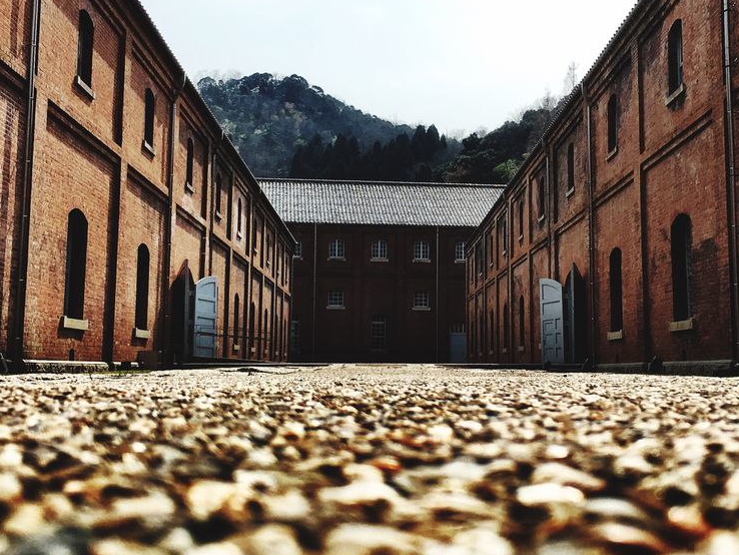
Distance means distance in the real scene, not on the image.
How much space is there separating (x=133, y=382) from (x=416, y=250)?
4098cm

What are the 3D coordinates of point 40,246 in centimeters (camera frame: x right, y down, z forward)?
(-510, -50, 1319)

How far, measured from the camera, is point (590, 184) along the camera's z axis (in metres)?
20.4

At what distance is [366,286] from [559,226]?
2454 cm

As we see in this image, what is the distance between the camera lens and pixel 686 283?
15042mm

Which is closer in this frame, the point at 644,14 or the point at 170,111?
the point at 644,14

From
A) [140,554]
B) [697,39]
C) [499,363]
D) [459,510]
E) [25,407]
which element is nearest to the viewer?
[140,554]

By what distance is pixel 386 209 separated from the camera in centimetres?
5095

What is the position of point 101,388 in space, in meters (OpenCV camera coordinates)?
(-1.92, 0.79, 6.17)

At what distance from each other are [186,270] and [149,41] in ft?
19.8

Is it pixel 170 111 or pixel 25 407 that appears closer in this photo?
pixel 25 407

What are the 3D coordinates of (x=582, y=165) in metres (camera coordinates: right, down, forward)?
(5.79, -3.04, 21.74)

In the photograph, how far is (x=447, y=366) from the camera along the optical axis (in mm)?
27092

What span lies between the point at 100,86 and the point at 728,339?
12.2 m

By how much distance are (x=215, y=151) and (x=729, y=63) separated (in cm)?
1629

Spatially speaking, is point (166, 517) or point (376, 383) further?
point (376, 383)

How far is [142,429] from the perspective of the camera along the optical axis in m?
2.72

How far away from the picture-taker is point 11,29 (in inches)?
481

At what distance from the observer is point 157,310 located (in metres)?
19.5

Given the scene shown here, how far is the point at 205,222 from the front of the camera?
2393 cm

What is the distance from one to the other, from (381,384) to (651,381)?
3.55m

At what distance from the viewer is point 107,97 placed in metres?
16.2

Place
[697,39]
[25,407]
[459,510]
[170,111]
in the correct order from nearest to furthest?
1. [459,510]
2. [25,407]
3. [697,39]
4. [170,111]
